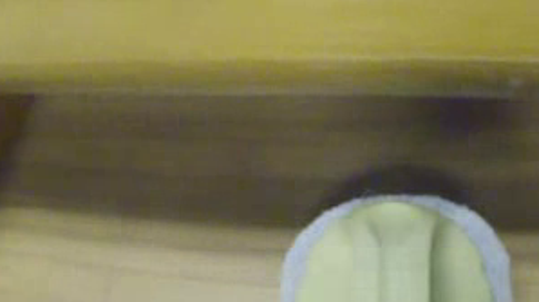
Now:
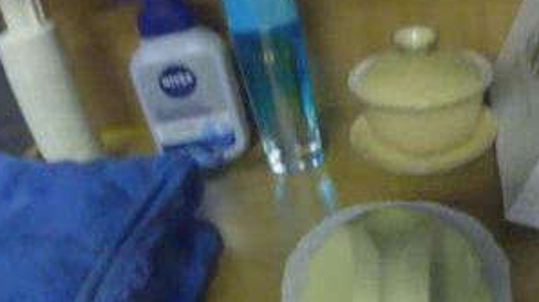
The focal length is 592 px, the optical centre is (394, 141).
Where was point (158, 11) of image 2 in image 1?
out of view
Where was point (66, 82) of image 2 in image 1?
out of view
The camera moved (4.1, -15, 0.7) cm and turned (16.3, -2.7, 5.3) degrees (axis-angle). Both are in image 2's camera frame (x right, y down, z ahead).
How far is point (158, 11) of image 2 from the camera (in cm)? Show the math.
Match in image 1: out of view, so can't triangulate
Depth by eye ~ 31.7 cm
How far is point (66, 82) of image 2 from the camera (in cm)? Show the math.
Match in image 1: out of view, so can't triangulate
Depth by eye ~ 33.7 cm
